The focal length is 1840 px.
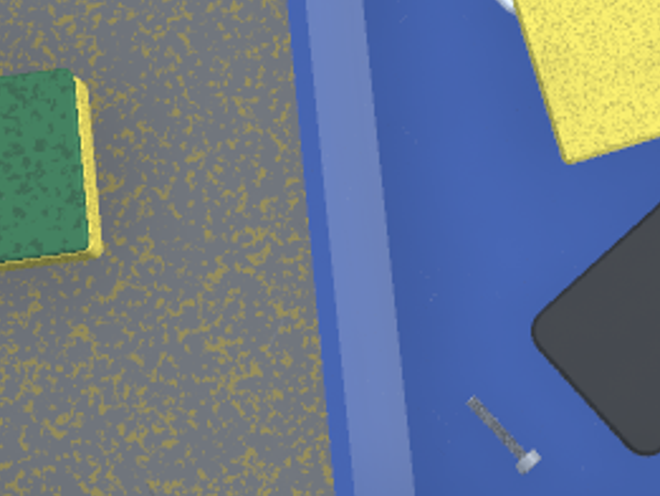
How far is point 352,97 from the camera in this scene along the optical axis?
0.615m

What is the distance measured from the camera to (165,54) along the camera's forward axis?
0.728 meters

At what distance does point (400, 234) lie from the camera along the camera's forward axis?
70.3 centimetres

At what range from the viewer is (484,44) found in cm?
71.0

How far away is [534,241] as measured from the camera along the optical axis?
2.287ft

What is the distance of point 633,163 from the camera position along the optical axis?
2.286 ft

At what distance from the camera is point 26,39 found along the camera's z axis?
73.5cm

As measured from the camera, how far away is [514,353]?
0.692 m

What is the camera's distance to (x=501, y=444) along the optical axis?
0.687 meters
